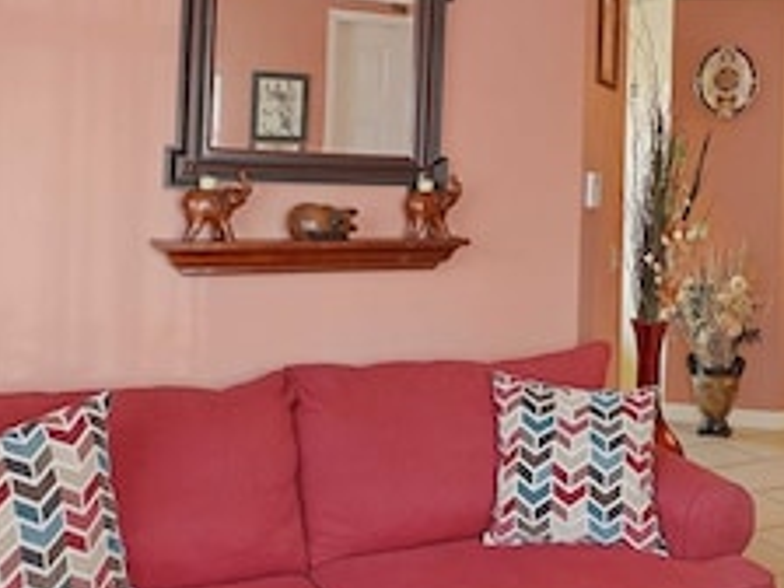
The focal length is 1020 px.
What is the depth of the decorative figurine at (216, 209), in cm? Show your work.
Opposite edges: (180, 196), (250, 196)
True size ≈ 18.5 cm
Size in pixels = 250 − 180 = 70 px
Distance = focal length × true size ÷ size in pixels = 1020 × 18.5 ÷ 70 = 269.6 cm
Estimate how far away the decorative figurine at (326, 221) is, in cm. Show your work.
Opposite edges: (285, 220), (358, 224)
True size ≈ 20.3 cm
Size in pixels = √((358 − 285)² + (224 − 220)²) = 73 px
Distance = focal length × true size ÷ size in pixels = 1020 × 20.3 ÷ 73 = 283.6 cm
